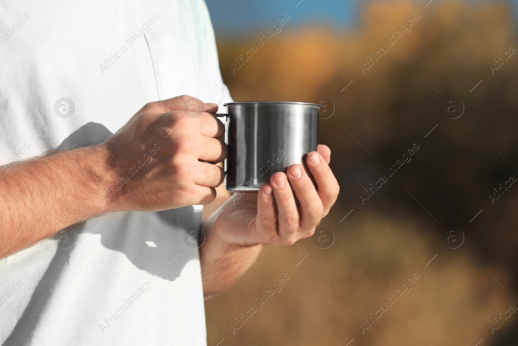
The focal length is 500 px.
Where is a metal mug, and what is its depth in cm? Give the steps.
Location: (266, 140)
Endpoints: (225, 171), (318, 104)
Apparent size = sqrt((318 - 225)^2 + (171 - 104)^2) = 115 px
Actual size: about 10.0 cm
Depth = focal length * actual size / apparent size = 500 * 10.0 / 115 = 43.5 cm
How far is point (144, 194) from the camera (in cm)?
43.9
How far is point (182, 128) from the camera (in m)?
0.416
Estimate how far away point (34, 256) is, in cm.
44.8
